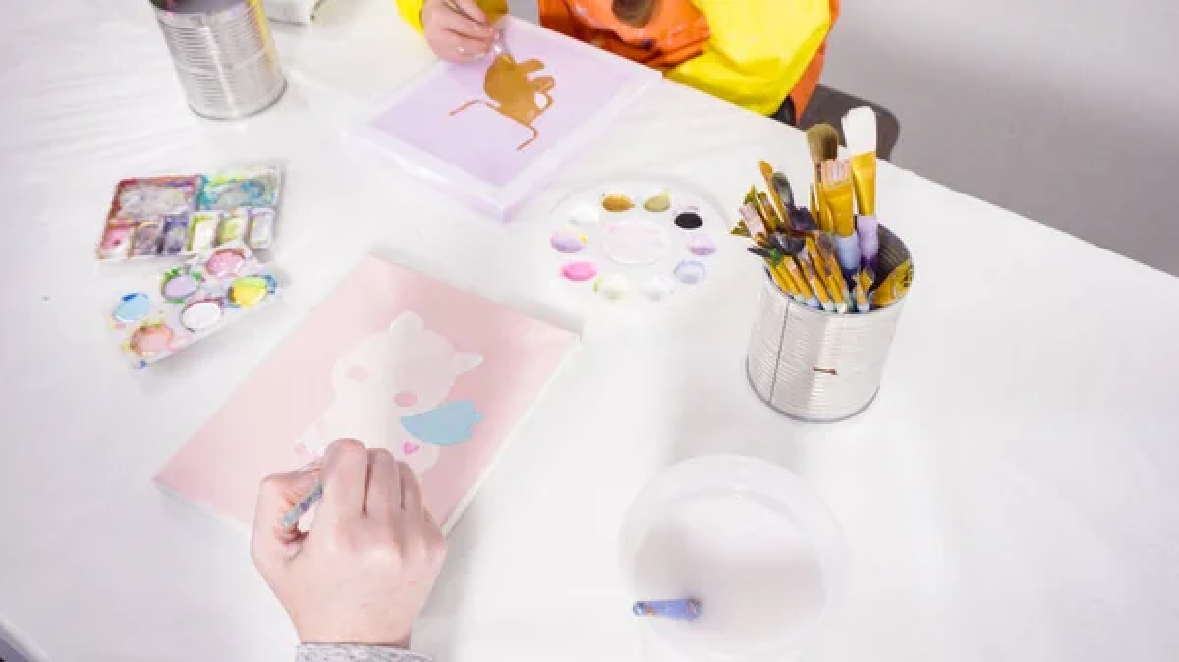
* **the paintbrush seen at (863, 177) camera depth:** 91 cm
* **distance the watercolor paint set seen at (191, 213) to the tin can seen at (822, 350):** 57 cm
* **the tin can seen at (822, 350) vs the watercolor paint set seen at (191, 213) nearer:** the tin can
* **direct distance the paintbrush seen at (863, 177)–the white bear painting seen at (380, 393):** 39 cm
